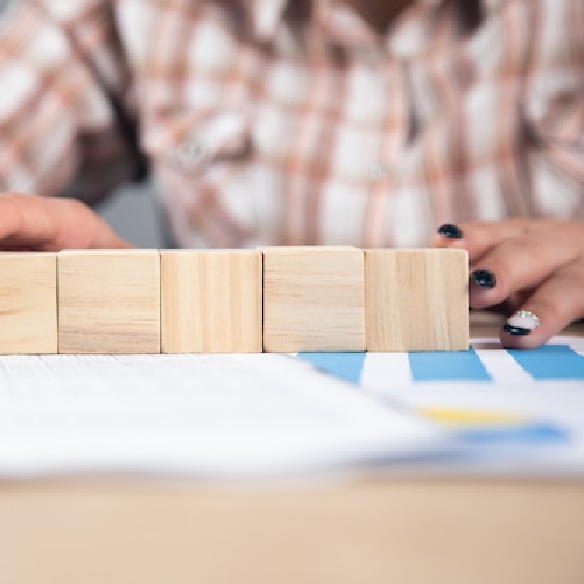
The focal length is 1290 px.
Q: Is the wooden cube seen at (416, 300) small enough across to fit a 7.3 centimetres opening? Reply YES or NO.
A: YES
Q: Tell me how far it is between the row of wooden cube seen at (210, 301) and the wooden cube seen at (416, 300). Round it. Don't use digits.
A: eight centimetres
